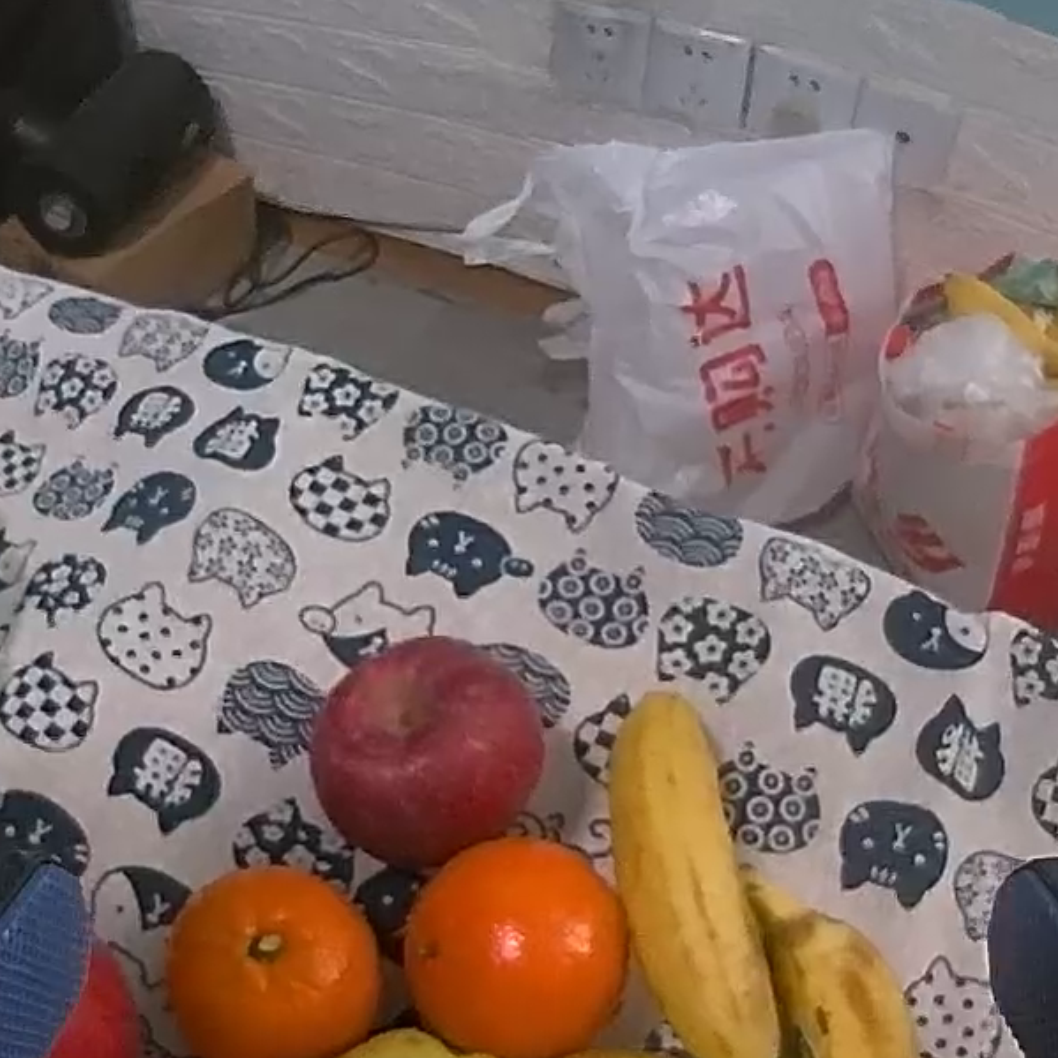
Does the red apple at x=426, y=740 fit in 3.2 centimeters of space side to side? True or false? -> False.
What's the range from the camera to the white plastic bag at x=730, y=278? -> 75.9 centimeters.
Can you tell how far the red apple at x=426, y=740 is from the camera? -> 30.6 centimeters.
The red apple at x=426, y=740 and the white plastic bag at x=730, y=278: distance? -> 54.8 centimeters.
